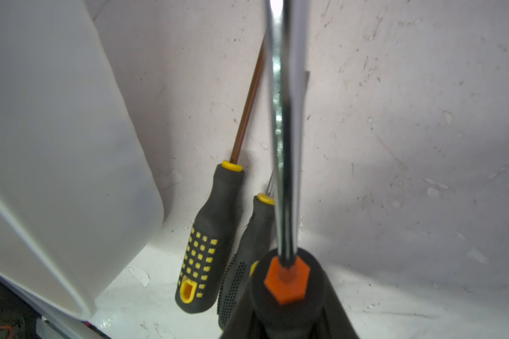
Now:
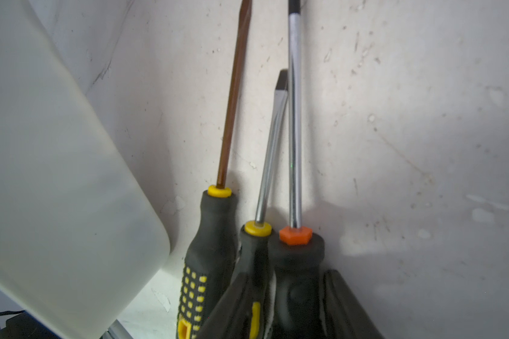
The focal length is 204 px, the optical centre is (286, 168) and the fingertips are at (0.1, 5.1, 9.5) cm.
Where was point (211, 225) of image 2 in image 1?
[224, 194]
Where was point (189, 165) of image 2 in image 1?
[193, 141]
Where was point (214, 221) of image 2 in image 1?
[227, 191]
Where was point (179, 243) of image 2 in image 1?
[172, 216]
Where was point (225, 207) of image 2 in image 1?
[238, 180]
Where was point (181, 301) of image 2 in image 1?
[187, 264]
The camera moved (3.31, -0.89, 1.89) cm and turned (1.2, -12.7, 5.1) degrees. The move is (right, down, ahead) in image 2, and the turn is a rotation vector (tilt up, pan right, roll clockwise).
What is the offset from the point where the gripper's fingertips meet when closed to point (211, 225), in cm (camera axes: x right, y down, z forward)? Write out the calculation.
In image 1: (224, 194)
Lens distortion: small
With the camera's turn undone = (224, 194) rotated by (-1.2, 12.7, -5.1) degrees = (273, 200)
Parallax in x = 273 − 211 = 62 px
Pixels from centre = 273 − 286 = -13 px
Depth = (focal length × move right − pixels from centre × move ahead) / parallax = (204 × 3.31 − (-13) × 1.89) / 62 = (675.24 − (-24.57)) / 62 = 699.81 / 62 = 11.3 cm
Right of the camera ≈ -4.2 cm
Down from the camera ≈ 2.9 cm
Offset = (right, down, depth) − fingertips = (-4.2, 2.9, 11.3) − (0.1, 5.1, 9.5) = (-4.3, -2.2, 1.8) cm
If I closed now, would that point be between the fingertips? no
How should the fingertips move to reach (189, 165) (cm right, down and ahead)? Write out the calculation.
In image 1: (193, 141)
Lens distortion: small
With the camera's turn undone = (193, 141) rotated by (-1.2, 12.7, -5.1) degrees = (242, 153)
Parallax in x = 242 − 189 = 53 px
Pixels from centre = 242 − 286 = -44 px
Depth = (focal length × move right − pixels from centre × move ahead) / parallax = (204 × 3.31 − (-44) × 1.89) / 53 = (675.24 − (-83.16)) / 53 = 758.4 / 53 = 14.3 cm
Right of the camera = (x − centre x) × depth / focal length = (189 − 286) × 14.3 / 204 = -6.8 cm
Down from the camera = (y − centre y) × depth / focal length = (165 − 168) × 14.3 / 204 = -0.2 cm
Offset = (right, down, depth) − fingertips = (-6.8, -0.2, 14.3) − (0.1, 5.1, 9.5) = (-6.9, -5.3, 4.8) cm
If I closed now, would that point be between the fingertips? no
